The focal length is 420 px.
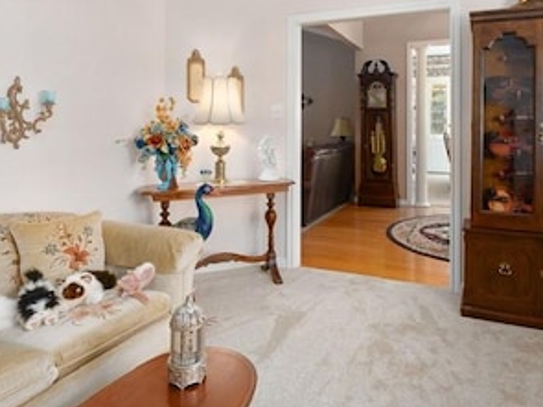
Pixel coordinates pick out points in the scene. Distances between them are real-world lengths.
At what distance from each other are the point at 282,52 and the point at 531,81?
80.3 inches

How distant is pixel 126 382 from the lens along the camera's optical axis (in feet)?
5.32

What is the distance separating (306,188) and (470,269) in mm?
2445

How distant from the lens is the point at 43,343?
1.91 metres

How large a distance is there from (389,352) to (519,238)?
1.09 meters

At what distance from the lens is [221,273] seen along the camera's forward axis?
12.6ft

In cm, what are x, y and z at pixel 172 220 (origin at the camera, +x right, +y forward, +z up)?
(-80, 371, -8)

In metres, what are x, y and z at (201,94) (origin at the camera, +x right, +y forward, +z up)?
(-0.58, 3.59, 0.97)

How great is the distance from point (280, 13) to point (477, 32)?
5.84 ft

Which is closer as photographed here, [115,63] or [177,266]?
[177,266]

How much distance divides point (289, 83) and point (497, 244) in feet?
6.89

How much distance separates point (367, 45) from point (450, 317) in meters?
4.82

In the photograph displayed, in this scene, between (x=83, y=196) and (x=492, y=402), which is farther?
(x=83, y=196)

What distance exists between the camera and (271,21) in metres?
3.64

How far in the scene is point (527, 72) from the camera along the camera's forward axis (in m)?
2.48

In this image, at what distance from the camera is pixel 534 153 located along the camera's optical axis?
2.51 metres

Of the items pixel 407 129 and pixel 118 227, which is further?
pixel 407 129

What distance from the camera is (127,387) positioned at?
158 cm

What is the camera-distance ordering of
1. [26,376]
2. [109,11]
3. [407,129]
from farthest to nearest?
[407,129] → [109,11] → [26,376]

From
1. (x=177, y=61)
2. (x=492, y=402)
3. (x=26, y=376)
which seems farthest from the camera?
(x=177, y=61)

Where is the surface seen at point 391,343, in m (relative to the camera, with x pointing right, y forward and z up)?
(0.72, 2.58, -0.77)

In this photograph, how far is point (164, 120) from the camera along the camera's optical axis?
10.5 feet

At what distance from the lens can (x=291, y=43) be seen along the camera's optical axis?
359cm
